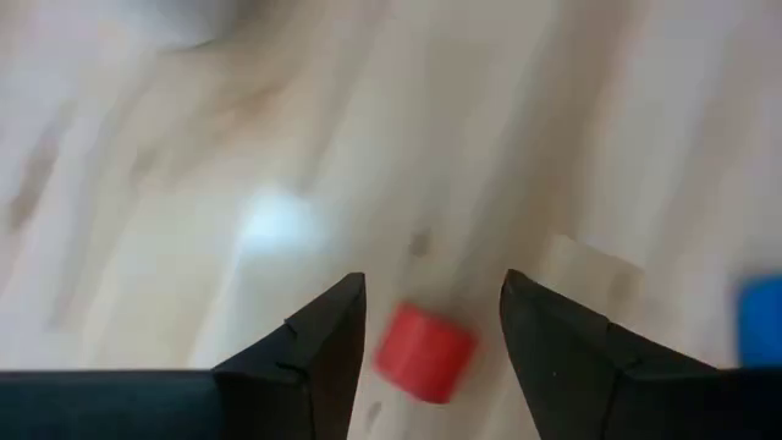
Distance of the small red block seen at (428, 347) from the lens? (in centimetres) 15.6 cm
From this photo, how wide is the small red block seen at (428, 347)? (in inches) 1.4 in
